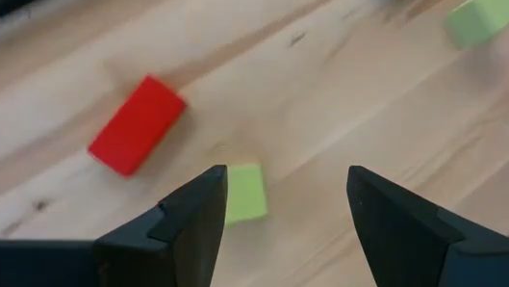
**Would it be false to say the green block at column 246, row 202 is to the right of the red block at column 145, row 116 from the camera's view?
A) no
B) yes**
A)

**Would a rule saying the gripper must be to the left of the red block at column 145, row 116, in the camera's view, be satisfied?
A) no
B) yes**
A)

